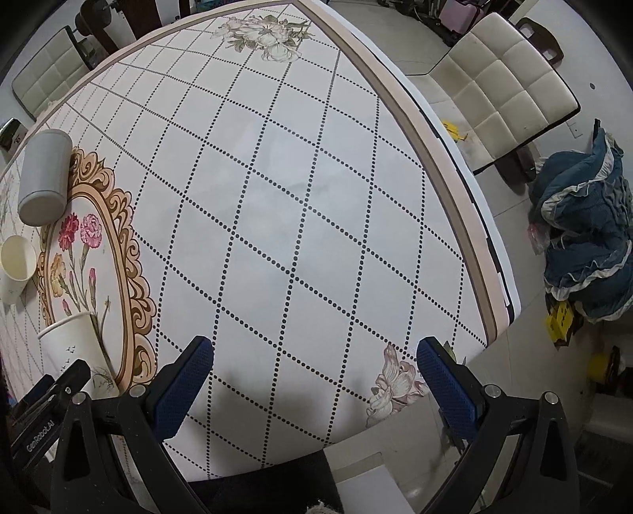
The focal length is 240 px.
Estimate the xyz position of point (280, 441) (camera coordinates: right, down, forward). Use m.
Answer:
(-0.033, 0.165, 0.190)

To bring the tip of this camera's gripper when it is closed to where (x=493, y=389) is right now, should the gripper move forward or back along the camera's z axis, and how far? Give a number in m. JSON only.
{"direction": "back", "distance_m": 0.067}

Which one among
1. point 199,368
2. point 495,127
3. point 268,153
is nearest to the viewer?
point 199,368

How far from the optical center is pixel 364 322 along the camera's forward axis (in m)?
0.210

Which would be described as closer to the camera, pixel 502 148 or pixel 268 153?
pixel 268 153

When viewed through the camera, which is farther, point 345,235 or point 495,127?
point 495,127

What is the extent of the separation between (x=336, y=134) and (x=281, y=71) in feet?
0.400

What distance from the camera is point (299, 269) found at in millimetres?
207

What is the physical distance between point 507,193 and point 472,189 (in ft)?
4.479

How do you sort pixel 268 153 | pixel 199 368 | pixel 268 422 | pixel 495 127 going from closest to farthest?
pixel 199 368
pixel 268 422
pixel 268 153
pixel 495 127

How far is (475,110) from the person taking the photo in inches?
21.47

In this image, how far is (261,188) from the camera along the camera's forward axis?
0.688 ft

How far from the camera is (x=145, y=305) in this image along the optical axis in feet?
0.614

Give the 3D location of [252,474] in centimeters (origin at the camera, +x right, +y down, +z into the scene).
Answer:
(-6.6, 21.9, 18.5)

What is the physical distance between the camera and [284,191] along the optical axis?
0.695ft

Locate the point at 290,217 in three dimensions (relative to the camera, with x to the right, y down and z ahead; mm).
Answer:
(-21, -45, 210)

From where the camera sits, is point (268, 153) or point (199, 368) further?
point (268, 153)

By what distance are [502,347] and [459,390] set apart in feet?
4.508

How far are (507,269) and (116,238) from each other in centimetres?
44.8

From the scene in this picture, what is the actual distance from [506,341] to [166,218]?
1.486 metres

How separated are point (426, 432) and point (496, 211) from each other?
1216 mm

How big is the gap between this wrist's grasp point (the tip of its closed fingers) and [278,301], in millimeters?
81

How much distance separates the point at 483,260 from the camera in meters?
0.231

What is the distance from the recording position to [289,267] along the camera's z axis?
20.7 centimetres

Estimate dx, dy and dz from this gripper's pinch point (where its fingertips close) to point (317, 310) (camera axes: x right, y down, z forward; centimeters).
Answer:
(0.2, -0.1, 7.7)

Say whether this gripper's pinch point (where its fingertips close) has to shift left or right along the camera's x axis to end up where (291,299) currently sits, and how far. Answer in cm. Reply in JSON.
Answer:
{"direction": "left", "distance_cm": 2.0}

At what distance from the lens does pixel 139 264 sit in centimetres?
19.0
